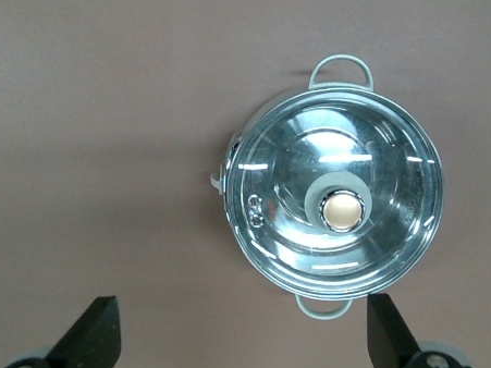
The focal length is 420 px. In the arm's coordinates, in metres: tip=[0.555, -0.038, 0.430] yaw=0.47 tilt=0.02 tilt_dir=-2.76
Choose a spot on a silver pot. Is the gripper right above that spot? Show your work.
Silver pot: pixel (328, 182)
Where the gripper would land: (266, 161)
Error right in the image ≈ 0.065 m
Error up in the image ≈ -0.006 m
Image right, in the arm's axes = (cos(yaw), sin(yaw)) = (cos(0.47), sin(0.47)) = (0.892, 0.453)
Image up, in the arm's axes = (-sin(yaw), cos(yaw)) = (-0.453, 0.892)
Move = error right × image right + error up × image up = 0.065 × (0.892, 0.453) + (-0.006) × (-0.453, 0.892) = (0.061, 0.024) m
Goal = tip + move = (0.555, -0.038) + (0.061, 0.024) = (0.616, -0.014) m
Length of the move = √(0.061² + 0.024²) = 0.066 m
Lined up (within 0.02 m)? 0.066 ≥ 0.02, so no
